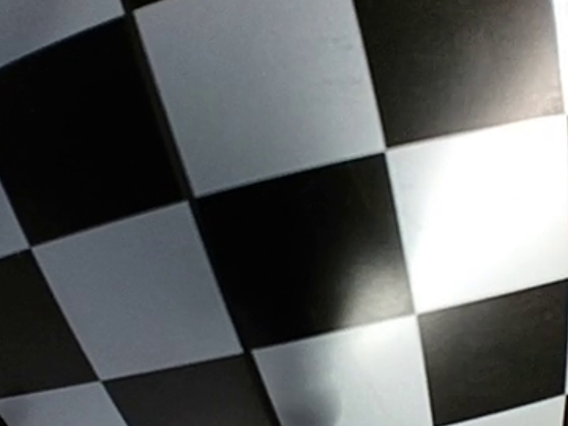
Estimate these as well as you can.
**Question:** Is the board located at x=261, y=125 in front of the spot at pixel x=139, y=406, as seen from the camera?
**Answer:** Yes.

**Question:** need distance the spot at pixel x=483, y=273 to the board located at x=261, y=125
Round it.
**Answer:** I'd say 5 cm.

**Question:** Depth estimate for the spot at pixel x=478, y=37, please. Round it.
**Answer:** Somewhere near 8 cm.

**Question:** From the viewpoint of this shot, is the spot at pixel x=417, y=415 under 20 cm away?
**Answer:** Yes.

